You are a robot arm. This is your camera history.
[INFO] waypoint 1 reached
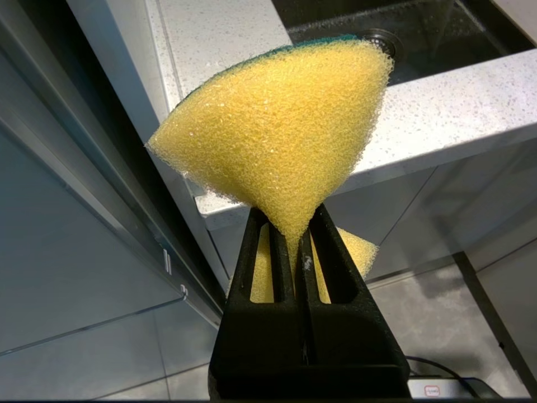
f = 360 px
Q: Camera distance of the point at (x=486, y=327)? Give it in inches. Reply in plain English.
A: The z-distance from the camera to the point at (x=486, y=327) is 38.1 in.
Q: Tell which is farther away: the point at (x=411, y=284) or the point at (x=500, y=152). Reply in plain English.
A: Depth comparison of the point at (x=411, y=284) and the point at (x=500, y=152): the farther is the point at (x=411, y=284).
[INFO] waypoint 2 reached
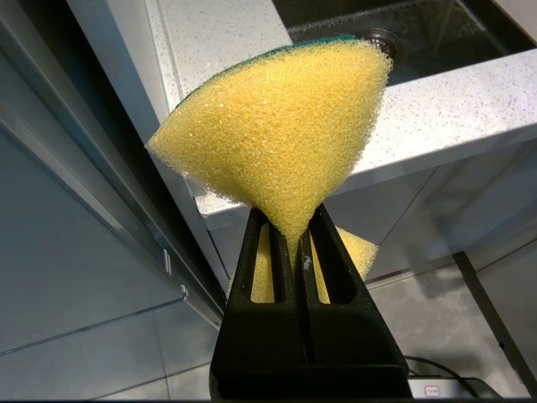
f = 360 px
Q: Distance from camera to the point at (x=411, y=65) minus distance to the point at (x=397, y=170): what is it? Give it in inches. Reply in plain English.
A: From the camera, the point at (x=411, y=65) is more distant than the point at (x=397, y=170) by 13.8 in.
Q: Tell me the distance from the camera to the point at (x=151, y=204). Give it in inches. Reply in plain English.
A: In camera coordinates, the point at (x=151, y=204) has a depth of 12.1 in.
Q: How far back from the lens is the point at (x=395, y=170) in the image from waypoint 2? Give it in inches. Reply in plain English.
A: The camera sees the point at (x=395, y=170) in the image from waypoint 2 at a depth of 15.7 in.
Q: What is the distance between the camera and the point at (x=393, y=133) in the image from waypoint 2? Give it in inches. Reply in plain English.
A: The point at (x=393, y=133) in the image from waypoint 2 lies at roughly 15.8 in from the camera.
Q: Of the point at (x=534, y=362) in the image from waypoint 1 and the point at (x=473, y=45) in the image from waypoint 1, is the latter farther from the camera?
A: Nope.
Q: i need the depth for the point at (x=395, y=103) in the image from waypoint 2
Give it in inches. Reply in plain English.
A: Looking through the camera, the point at (x=395, y=103) in the image from waypoint 2 is about 16.5 in away.
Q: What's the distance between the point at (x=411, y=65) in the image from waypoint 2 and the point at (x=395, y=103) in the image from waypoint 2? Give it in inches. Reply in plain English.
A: The estimated distance from the point at (x=395, y=103) in the image from waypoint 2 to the point at (x=411, y=65) in the image from waypoint 2 is 15.6 in.
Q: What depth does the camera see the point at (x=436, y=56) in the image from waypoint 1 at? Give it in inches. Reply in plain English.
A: Measured from the camera, the point at (x=436, y=56) in the image from waypoint 1 is 29.8 in away.
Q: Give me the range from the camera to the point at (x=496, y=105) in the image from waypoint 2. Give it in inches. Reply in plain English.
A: The point at (x=496, y=105) in the image from waypoint 2 appears at a camera distance of 16.4 in.
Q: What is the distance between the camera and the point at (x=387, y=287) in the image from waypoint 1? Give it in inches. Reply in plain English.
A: From the lens, the point at (x=387, y=287) in the image from waypoint 1 is about 40.0 in away.
